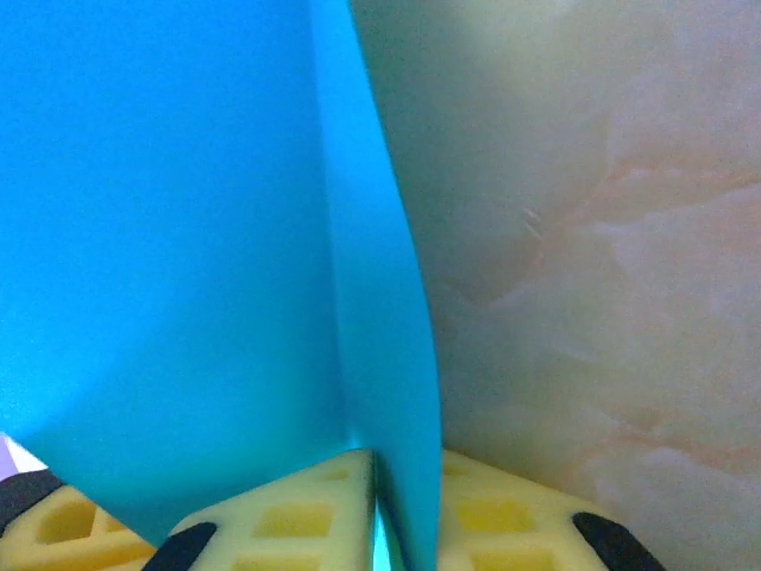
The left/right gap between the gripper fingers and the plane at (167, 238) measures 4 centimetres left.
The TCP, moving up or down in the tool frame to center on the plane at (167, 238), needs to go 5 centimetres up.
